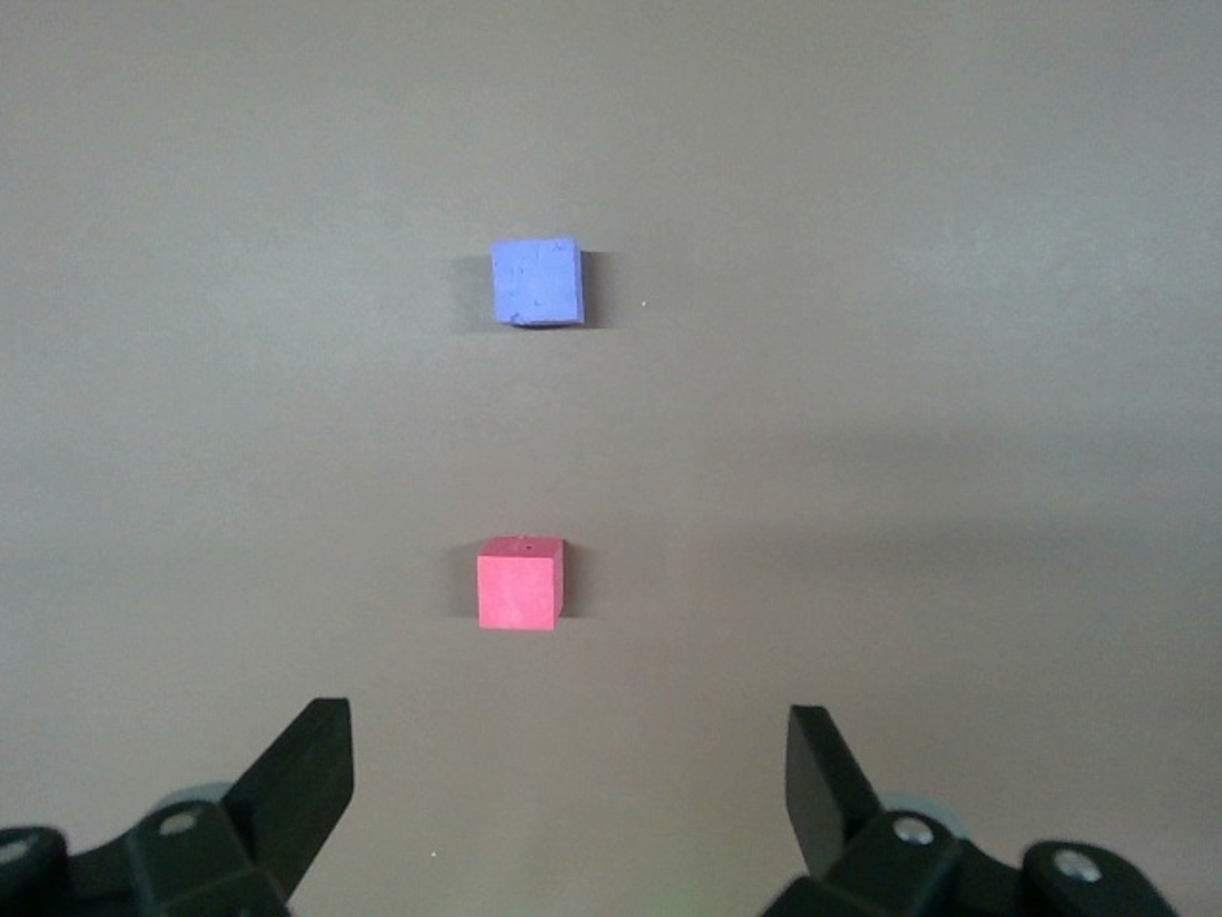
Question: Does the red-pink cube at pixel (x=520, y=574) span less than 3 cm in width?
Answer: nope

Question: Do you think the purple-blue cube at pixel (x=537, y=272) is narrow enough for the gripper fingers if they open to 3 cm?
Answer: nope

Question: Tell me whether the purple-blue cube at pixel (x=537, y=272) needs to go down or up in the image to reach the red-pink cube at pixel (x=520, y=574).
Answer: down

